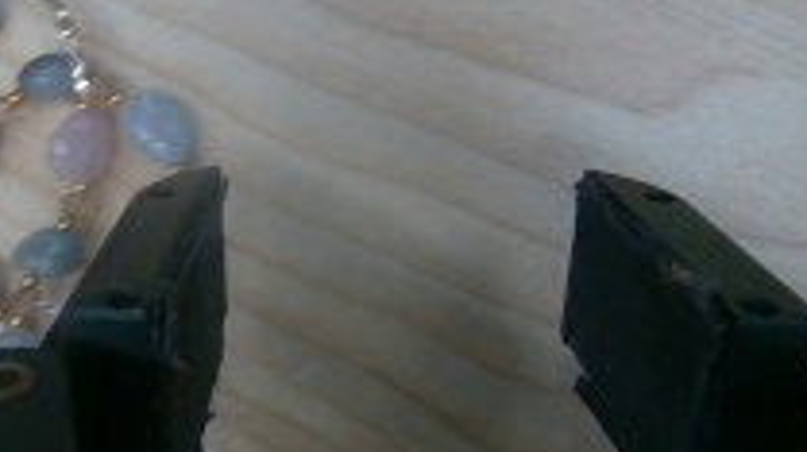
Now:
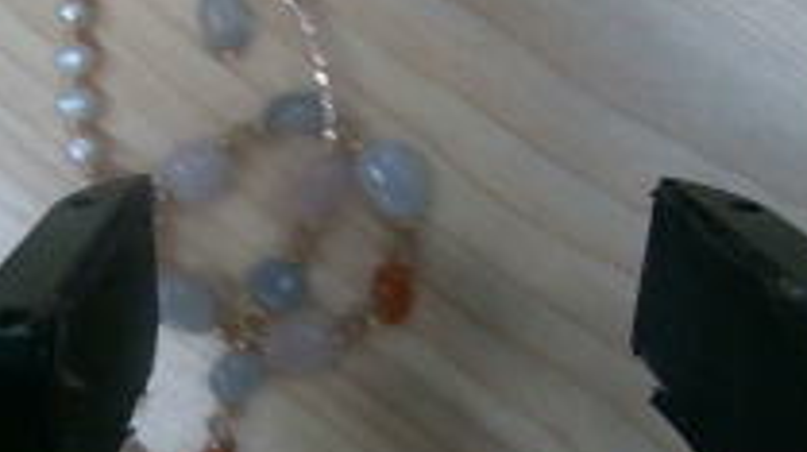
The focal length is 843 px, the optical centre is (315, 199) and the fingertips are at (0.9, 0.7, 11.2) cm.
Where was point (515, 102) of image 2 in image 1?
[275, 37]
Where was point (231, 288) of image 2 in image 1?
out of view
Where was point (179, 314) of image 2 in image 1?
out of view
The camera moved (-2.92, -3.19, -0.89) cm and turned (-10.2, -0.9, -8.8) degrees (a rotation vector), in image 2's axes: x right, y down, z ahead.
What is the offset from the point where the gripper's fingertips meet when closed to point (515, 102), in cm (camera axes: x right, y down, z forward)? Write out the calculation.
Same point in image 1: (275, 37)
Lens distortion: small
Without the rotation = (275, 37) rotated by (10.2, 0.9, 8.8) degrees = (325, -129)
Shift in y = -129 - 102 = -231 px
Pixels from centre = -129 - 199 = -328 px
Depth = (focal length * move down - pixels from centre * move ahead) / shift = (843 * (-3.19) - (-328) * (-0.89)) / (-231) = (-2689.17 - 291.92) / (-231) = -2981.09 / (-231) = 12.9 cm
Right of the camera = (x - centre x) * depth / focal length = (515 - 315) * 12.9 / 843 = 3.1 cm
Down from the camera = (y - centre y) * depth / focal length = (102 - 199) * 12.9 / 843 = -1.5 cm
Offset = (right, down, depth) - fingertips = (3.1, -1.5, 12.9) - (0.9, 0.7, 11.2) = (2.2, -2.2, 1.7) cm
Between the fingers? no
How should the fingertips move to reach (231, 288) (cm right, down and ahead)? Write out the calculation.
Same point in image 1: out of view, so can't triangulate
Depth: about 13.1 cm
Right of the camera = (x - centre x) * depth / focal length = (231 - 315) * 13.1 / 843 = -1.3 cm
Down from the camera = (y - centre y) * depth / focal length = (288 - 199) * 13.1 / 843 = 1.4 cm
Offset = (right, down, depth) - fingertips = (-1.3, 1.4, 13.1) - (0.9, 0.7, 11.2) = (-2.2, 0.7, 1.9) cm
Between the fingers? no
